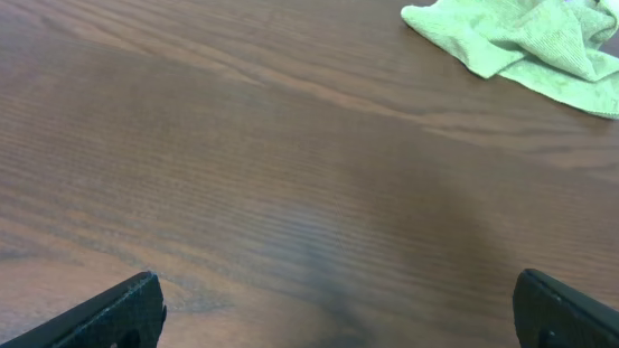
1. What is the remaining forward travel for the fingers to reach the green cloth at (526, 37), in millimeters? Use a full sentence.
Along where the gripper points, the separation between its tips and the green cloth at (526, 37) is 325 millimetres.
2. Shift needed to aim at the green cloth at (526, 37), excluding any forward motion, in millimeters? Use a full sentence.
Pointing the fingers straight at the green cloth at (526, 37) calls for a shift of 199 millimetres to the right and 38 millimetres up.
